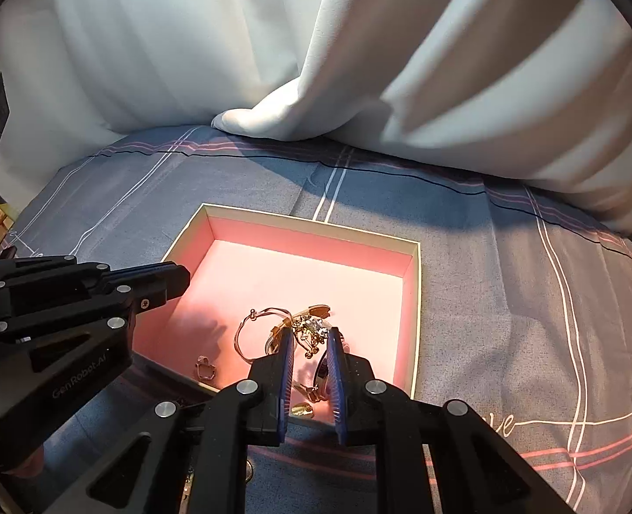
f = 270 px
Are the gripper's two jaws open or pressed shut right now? Slightly open
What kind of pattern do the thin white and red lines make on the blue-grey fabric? Stripes
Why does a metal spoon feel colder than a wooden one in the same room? Metal conducts heat away from your hand faster than wood does.
Please tell me the depth of point (253, 346) as seen from the camera. (in m) Just the number. 0.198
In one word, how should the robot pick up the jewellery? Gently
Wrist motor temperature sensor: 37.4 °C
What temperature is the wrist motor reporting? 37.4 °C
